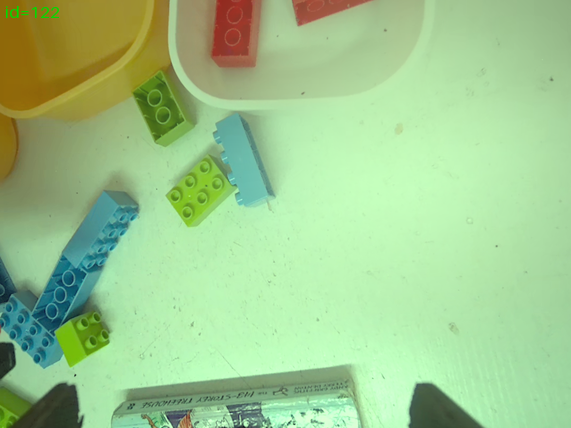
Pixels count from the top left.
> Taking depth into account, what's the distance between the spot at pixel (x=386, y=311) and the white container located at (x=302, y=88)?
approx. 16.9cm
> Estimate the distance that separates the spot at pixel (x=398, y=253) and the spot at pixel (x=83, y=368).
approx. 28.8cm
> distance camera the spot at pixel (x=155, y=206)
approx. 30.3cm
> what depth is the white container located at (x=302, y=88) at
approx. 28.2cm
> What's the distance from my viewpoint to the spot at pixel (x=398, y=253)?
approx. 27.5cm
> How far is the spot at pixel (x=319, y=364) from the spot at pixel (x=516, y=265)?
approx. 15.0cm
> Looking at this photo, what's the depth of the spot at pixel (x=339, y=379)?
approx. 27.9cm
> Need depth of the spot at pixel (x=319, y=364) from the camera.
approx. 28.3cm
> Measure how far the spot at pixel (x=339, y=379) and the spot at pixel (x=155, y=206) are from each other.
approx. 19.6cm
